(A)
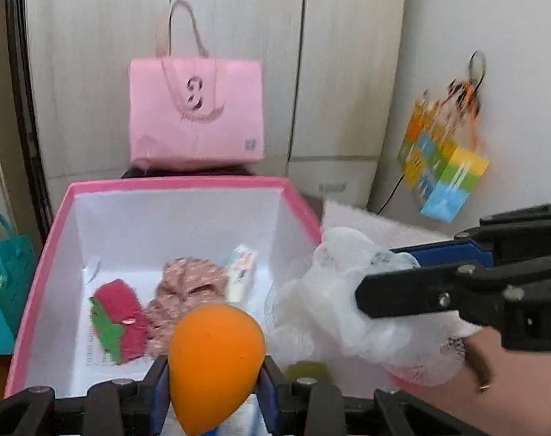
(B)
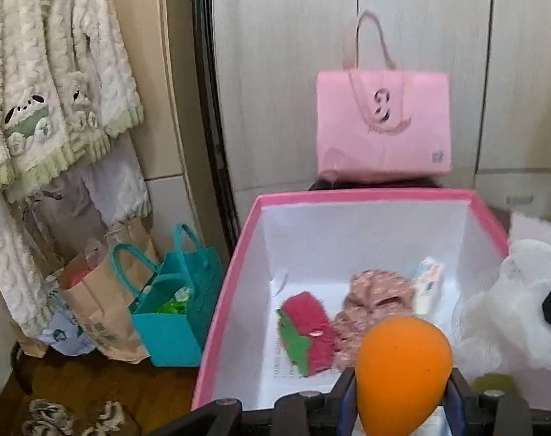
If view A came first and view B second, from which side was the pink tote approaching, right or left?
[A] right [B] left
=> [B]
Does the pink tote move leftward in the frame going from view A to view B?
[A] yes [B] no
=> [B]
